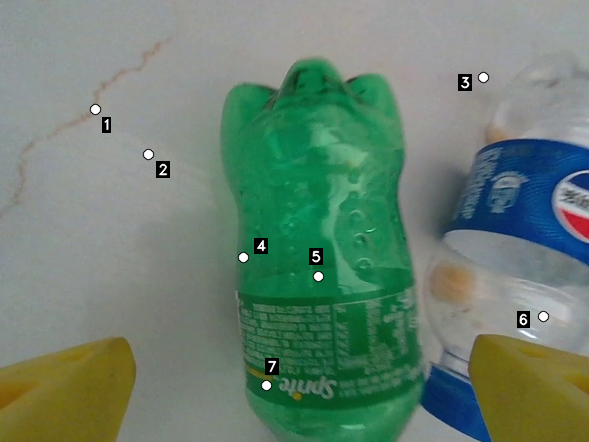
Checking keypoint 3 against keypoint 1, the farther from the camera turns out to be keypoint 3.
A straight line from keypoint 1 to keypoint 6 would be one hundred eighty-three millimetres long.
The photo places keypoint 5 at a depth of ninety-nine millimetres.
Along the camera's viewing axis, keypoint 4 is one hundred thirteen millimetres out.
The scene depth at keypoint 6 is one hundred thirty-two millimetres.
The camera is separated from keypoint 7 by one hundred two millimetres.
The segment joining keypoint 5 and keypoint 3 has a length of one hundred fifty-seven millimetres.
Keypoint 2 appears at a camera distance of one hundred thirty-nine millimetres.
